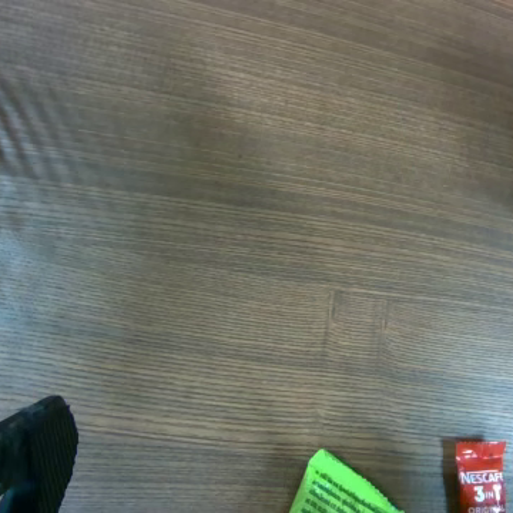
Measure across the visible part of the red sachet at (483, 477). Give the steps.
True size ≈ 2.8 cm
Endpoints: (459, 477), (502, 477)
Size in the image = 502 − 459 = 43 px
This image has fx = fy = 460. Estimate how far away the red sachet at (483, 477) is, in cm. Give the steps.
Distance = focal length × true size / size in the image = 460 × 2.8 / 43 = 30.0 cm
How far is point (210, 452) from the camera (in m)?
0.26
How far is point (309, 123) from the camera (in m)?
0.32
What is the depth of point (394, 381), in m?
0.29
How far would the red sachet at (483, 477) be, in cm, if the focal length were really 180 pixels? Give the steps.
Distance = focal length × true size / size in the image = 180 × 2.8 / 43 = 11.7 cm
